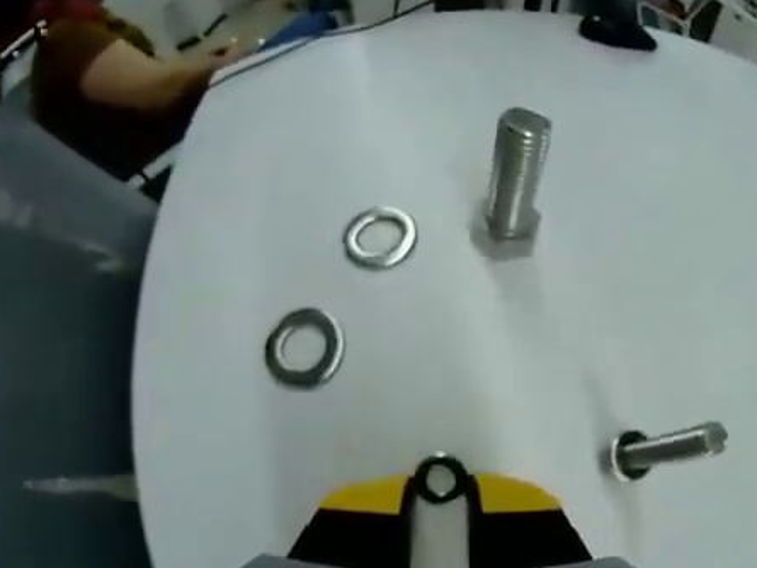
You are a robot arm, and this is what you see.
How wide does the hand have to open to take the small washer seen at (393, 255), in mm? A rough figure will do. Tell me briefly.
35 millimetres or so.
